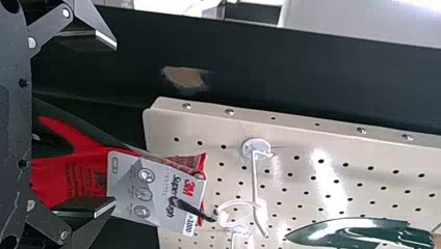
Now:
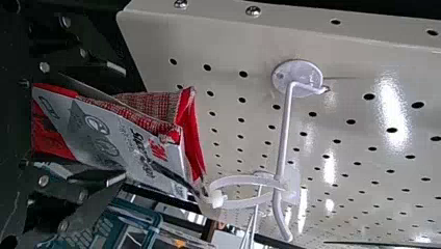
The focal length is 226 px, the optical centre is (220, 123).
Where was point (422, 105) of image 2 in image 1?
[323, 161]
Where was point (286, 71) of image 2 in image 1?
[250, 144]
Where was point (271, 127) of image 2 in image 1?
[241, 182]
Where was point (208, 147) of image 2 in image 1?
hidden
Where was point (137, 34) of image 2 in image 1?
[155, 122]
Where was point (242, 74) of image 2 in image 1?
[223, 146]
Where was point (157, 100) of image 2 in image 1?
[185, 160]
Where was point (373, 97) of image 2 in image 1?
[299, 157]
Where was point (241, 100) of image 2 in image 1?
[221, 164]
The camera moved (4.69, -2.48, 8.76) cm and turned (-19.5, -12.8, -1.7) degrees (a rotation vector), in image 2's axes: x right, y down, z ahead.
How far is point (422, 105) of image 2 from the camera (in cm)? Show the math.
Same point in image 1: (323, 161)
Lens distortion: small
Corrected for the turn = (323, 161) rotated by (19.5, 12.8, 1.7) degrees = (392, 87)
Parallax in x = 392 - 422 = -30 px
Pixels from centre = 392 - 220 = 172 px
Depth = (focal length · move right - pixels from centre · move ahead) / parallax = (226 · 4.69 - 172 · 8.76) / (-30) = (1059.94 - 1506.72) / (-30) = -446.78 / (-30) = 14.9 cm
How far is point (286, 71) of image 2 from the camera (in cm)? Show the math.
Same point in image 1: (250, 144)
Lens distortion: small
Corrected for the turn = (250, 144) rotated by (19.5, 12.8, 1.7) degrees = (306, 66)
Parallax in x = 306 - 286 = 20 px
Pixels from centre = 306 - 220 = 86 px
Depth = (focal length · move right - pixels from centre · move ahead) / parallax = (226 · 4.69 - 86 · 8.76) / 20 = (1059.94 - 753.36) / 20 = 306.58 / 20 = 15.3 cm
